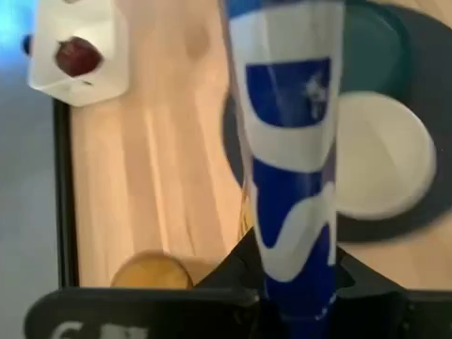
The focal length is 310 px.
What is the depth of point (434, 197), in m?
0.393
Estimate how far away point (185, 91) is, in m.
0.520
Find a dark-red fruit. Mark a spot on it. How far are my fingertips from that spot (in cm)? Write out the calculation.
Where the fingertips would meet: at (276, 226), depth ≈ 11.0 cm
Dark-red fruit: at (79, 57), depth ≈ 48.7 cm
Forward = object depth − fingertip depth = 48.7 − 11.0 = 37.7 cm
Right of the fingertips ≈ -28.2 cm
Down from the fingertips ≈ -20.4 cm
Total distance = √(forward² + right² + down²) = √(37.7² + (-28.2)² + (-20.4)²) = 51.3 cm
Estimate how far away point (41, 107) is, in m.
0.614
